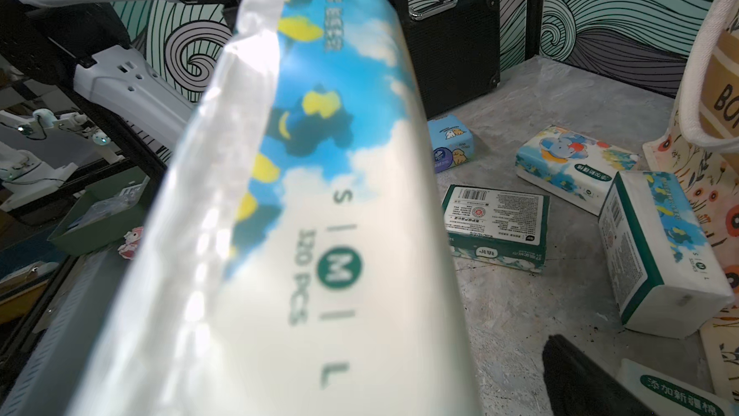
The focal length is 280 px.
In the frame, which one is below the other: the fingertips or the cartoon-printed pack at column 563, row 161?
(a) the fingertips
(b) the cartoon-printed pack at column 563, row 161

a

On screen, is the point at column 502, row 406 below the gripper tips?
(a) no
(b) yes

b

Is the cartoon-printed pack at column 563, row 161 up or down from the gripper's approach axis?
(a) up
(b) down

b

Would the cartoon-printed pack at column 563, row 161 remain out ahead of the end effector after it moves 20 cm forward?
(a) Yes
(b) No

a

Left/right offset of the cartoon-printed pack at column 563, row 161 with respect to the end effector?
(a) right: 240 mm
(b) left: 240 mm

a

